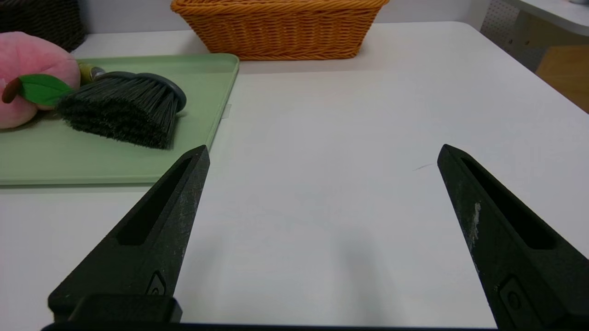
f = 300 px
Question: How long do you think the brush located at (121, 108) is in inches?
Answer: 4 in

Question: What depth does the camera see the green tray located at (52, 154) at in inches?
Answer: 12 in

Question: Can you estimate how wide the brush located at (121, 108) actually is in inches?
Answer: 3 in

Question: Let me know the depth of the brush located at (121, 108). (Unit: inches)
Answer: 11 in

